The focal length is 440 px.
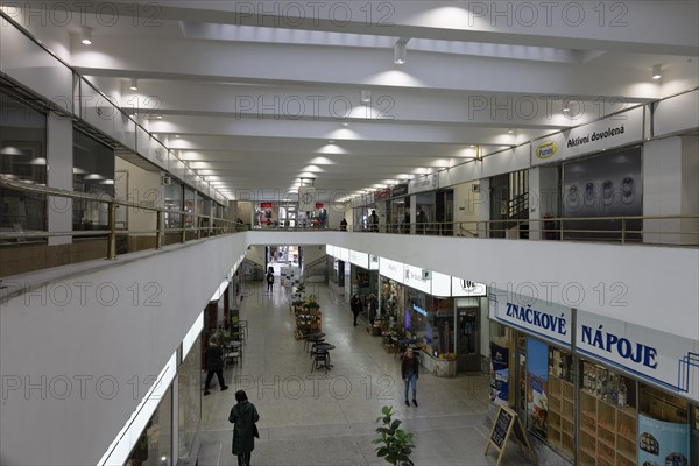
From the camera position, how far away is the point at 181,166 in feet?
47.3

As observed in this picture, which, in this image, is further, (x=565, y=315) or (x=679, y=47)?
(x=565, y=315)

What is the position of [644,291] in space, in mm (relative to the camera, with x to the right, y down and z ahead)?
(3359, 669, 5016)

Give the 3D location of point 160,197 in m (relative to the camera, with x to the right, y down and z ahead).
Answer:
(-4.94, -0.93, 11.52)

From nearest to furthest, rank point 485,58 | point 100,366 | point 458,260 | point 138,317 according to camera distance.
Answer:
point 100,366 → point 138,317 → point 485,58 → point 458,260

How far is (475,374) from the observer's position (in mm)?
13109

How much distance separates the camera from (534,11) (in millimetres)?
5145

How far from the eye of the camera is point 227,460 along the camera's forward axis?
7898 millimetres

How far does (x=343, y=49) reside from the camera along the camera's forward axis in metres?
6.69

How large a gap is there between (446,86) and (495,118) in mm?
2659

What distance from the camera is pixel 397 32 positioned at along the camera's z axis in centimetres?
500

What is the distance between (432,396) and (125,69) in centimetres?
974

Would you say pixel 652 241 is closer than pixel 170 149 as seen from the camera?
Yes

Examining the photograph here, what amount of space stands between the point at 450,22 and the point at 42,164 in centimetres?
504

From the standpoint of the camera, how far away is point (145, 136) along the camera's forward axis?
978 cm

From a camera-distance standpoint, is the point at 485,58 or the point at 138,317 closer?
the point at 138,317

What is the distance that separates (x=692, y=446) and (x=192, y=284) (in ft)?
22.1

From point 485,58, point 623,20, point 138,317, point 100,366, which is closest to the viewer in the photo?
point 100,366

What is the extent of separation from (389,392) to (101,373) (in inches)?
386

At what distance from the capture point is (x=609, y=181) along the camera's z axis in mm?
8945

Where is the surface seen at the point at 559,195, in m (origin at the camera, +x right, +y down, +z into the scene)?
(5.15, -0.93, 10.80)

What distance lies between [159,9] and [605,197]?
8.82 m

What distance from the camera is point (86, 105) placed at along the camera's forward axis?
6312 mm
